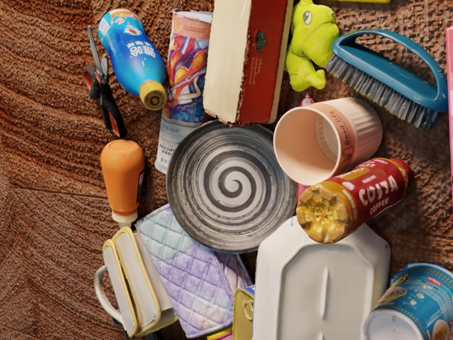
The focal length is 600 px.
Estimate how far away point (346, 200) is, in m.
0.590
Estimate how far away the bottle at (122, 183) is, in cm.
94.7
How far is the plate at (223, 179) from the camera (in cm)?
79.3
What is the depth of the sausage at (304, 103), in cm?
74.2
